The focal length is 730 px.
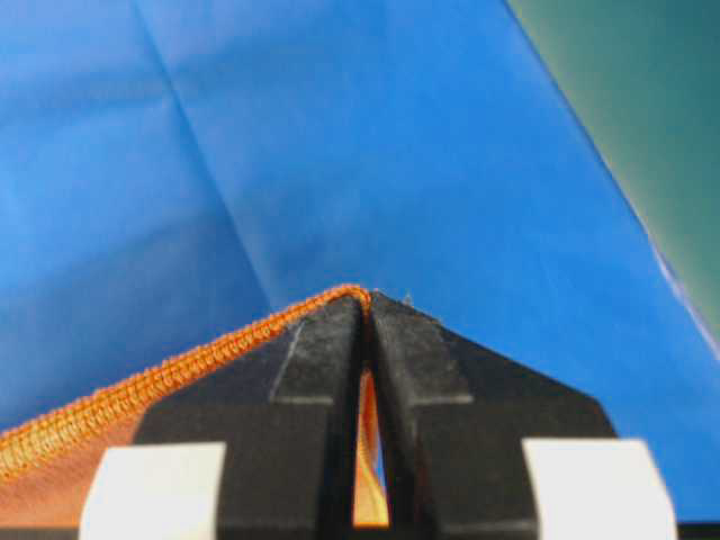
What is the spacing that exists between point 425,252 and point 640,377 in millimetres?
108

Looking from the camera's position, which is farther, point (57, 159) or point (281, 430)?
point (57, 159)

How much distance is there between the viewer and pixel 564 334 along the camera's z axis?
32.2cm

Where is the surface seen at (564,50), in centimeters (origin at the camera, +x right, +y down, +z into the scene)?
(10.9, -12.0, 38.1)

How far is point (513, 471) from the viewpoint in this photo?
0.261 feet

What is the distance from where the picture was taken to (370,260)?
333mm

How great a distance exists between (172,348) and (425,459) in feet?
0.803

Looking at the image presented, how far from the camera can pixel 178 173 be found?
0.346 metres

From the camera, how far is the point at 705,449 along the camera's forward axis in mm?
305

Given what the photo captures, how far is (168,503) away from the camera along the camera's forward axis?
0.256 feet

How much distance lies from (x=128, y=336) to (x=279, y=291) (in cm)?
6.7

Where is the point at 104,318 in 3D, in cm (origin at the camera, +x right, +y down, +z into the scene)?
(-10.9, 1.7, 31.7)

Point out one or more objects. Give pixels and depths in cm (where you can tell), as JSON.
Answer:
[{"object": "stitched hem", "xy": [136, 394]}, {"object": "green wall", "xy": [641, 113], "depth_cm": 36.8}]

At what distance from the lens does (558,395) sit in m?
0.097

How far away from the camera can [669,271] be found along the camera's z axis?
335 mm

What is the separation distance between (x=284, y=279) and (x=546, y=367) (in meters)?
0.121

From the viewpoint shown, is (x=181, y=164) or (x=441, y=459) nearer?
(x=441, y=459)
